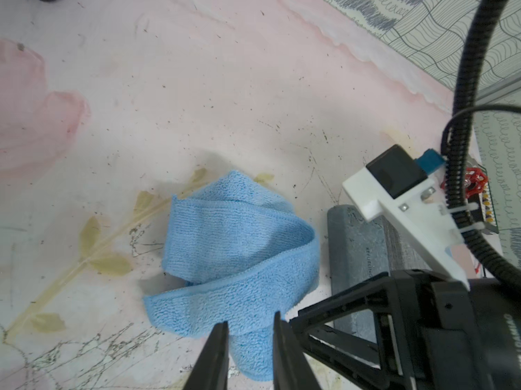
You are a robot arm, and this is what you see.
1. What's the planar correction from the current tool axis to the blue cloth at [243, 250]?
Left 0.7 cm, down 2.2 cm
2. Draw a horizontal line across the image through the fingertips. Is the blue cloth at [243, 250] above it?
Yes
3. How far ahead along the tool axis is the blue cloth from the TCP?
About 8.3 cm
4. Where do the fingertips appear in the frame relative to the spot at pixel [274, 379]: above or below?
Above
